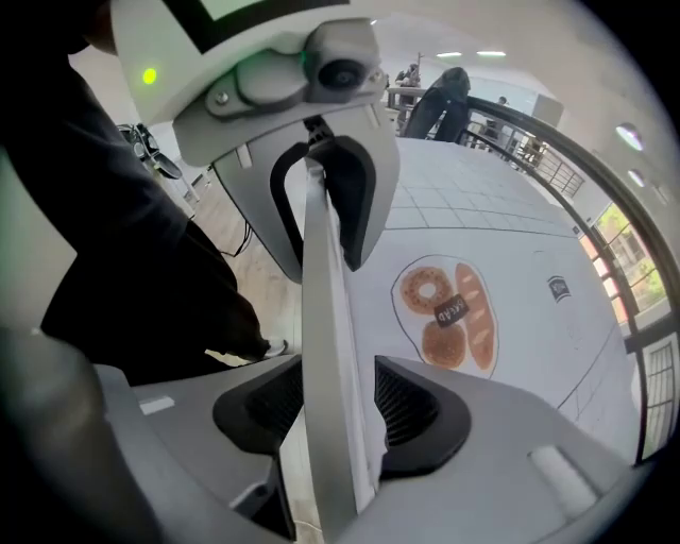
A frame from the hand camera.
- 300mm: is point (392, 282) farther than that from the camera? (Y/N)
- N
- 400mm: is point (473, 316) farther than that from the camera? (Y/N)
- N
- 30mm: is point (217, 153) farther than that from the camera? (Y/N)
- Y
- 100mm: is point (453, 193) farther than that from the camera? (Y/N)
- Y
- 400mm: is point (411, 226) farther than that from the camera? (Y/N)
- N
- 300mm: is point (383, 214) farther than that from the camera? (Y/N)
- N
